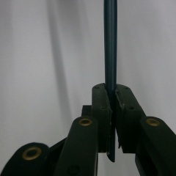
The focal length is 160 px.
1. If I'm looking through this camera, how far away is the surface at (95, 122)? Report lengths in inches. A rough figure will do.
About 3 in
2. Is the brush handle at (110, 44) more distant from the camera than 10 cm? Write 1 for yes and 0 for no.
0
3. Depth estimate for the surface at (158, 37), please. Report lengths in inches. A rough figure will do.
About 7 in
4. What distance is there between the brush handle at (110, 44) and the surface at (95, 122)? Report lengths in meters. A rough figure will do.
About 0.04 m
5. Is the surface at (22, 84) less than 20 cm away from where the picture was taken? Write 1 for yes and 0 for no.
1
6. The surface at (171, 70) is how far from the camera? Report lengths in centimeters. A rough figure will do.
About 17 cm
